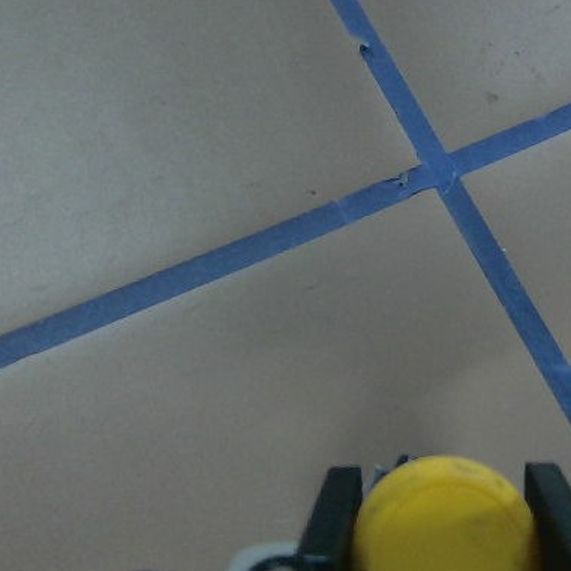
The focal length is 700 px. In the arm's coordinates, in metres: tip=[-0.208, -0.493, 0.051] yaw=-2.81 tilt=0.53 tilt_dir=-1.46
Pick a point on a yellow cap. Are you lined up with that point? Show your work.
Yellow cap: at (442, 549)
Spot straight below the gripper: (439, 508)
Gap right in the picture: about -0.004 m
Gap up in the picture: about -0.009 m
Picture right, in the arm's axes = (cos(yaw), sin(yaw)) = (cos(-2.81), sin(-2.81)) = (-0.946, -0.326)
Picture up, in the arm's axes = (-sin(yaw), cos(yaw)) = (0.326, -0.946)
Move = gap right * picture right + gap up * picture up = -0.004 * (-0.946, -0.326) + (-0.009) * (0.326, -0.946) = (0.001, 0.010) m
Target = tip + move = (-0.208, -0.493) + (0.001, 0.010) = (-0.207, -0.483) m
Length of the move = sqrt(0.001^2 + 0.010^2) = 0.010 m
Lined up (within 0.02 m)? 0.010 < 0.02, so yes
